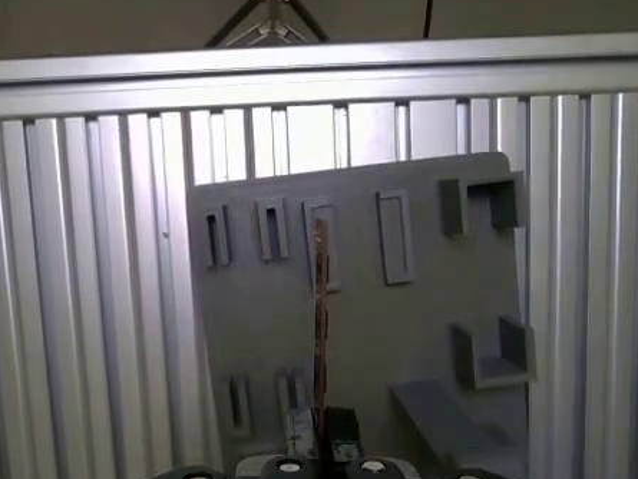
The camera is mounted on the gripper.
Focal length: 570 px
Relative to the camera, the grey parts tray at (416,311) sits at a depth of 37.2 cm.
The camera is separated from the slatted table at (30,354) by 35.5 cm.
Seen from the camera, the spot at (238,88) lies at a depth of 35.9 cm.
